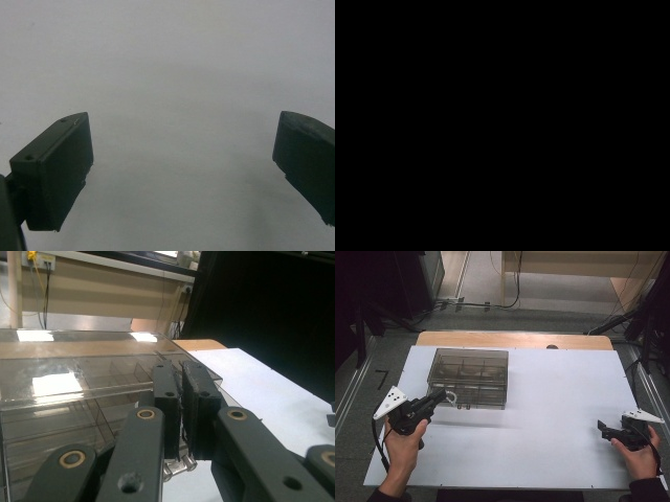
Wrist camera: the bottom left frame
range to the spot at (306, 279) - 111 cm
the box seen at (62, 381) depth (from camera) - 19 cm
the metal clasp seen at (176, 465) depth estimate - 17 cm
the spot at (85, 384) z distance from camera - 19 cm
